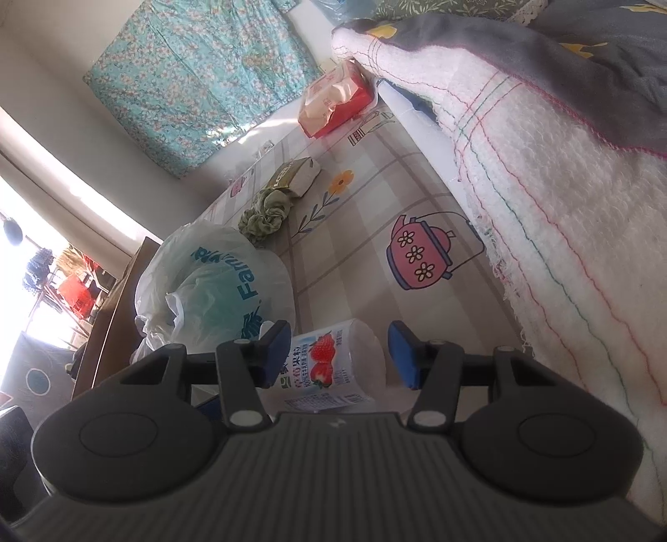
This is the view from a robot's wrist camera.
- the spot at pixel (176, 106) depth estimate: 1475 millimetres
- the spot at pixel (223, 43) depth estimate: 1321 millimetres
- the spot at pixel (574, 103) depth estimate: 113 millimetres
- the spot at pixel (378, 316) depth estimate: 222 millimetres
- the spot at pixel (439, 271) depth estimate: 207 millimetres
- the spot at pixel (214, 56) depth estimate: 1355 millimetres
